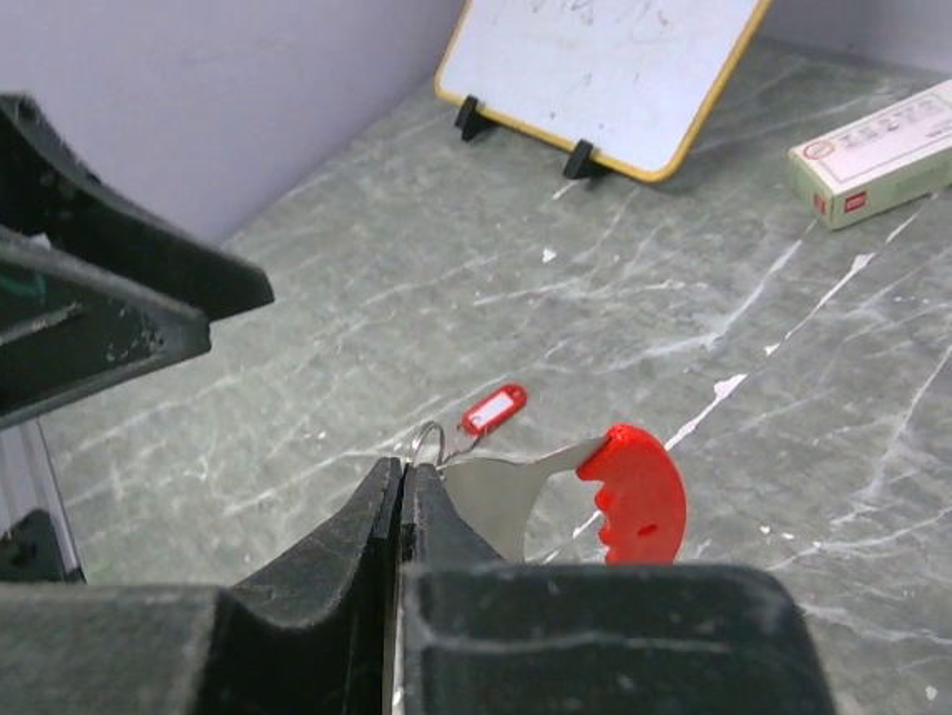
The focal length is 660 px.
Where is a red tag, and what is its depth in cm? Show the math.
Pixel: (489, 414)
Edge pixels: (465, 431), (523, 389)
Span in pixels = sqrt((523 - 465)**2 + (431 - 389)**2) = 72 px
Physical span ~ 4.8 cm
Depth = focal length * physical span / span in pixels = 660 * 4.8 / 72 = 44.0 cm
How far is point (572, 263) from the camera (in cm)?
49.3
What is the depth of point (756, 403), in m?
0.38
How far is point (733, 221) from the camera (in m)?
0.46
